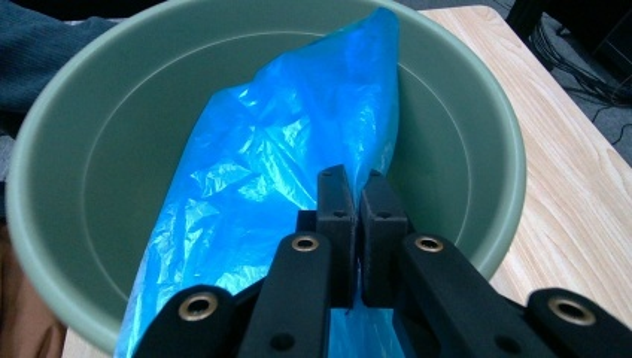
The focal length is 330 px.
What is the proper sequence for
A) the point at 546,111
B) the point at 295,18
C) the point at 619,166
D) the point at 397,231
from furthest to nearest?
the point at 546,111
the point at 619,166
the point at 295,18
the point at 397,231

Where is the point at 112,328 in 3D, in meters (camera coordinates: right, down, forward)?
(-0.062, 0.046, 0.099)

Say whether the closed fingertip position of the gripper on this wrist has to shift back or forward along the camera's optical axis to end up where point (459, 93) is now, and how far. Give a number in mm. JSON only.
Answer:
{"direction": "forward", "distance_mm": 58}

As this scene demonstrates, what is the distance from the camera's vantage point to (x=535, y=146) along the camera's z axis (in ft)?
1.272

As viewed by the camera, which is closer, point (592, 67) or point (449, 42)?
point (449, 42)

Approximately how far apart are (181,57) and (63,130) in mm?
81

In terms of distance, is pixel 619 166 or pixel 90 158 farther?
pixel 619 166

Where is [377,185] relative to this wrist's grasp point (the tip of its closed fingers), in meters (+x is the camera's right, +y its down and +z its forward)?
(0.009, -0.004, -0.017)

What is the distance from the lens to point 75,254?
0.125 m

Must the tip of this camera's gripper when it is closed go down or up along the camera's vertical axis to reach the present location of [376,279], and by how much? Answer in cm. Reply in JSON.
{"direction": "down", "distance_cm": 1.8}

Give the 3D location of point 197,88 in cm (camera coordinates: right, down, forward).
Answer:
(-7.8, -5.9, 21.3)

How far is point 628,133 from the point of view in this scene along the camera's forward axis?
1190 millimetres

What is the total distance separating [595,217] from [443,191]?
10.66 inches

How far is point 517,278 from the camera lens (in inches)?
11.91

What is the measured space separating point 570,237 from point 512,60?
0.277 m

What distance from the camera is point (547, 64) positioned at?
133.2 cm

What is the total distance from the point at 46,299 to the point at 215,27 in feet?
0.547

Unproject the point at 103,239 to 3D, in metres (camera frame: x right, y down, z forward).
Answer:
(-0.100, 0.029, 0.151)

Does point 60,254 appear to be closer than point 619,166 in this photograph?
Yes

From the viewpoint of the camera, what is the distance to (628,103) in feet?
4.162

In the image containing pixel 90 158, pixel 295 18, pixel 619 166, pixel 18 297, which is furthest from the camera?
pixel 619 166

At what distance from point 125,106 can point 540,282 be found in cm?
36.5

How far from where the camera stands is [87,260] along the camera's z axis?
0.131 m

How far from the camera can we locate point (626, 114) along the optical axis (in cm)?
124.3

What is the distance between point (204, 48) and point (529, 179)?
358mm

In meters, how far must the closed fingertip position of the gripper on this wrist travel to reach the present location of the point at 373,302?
0.040

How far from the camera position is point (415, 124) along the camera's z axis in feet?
0.670
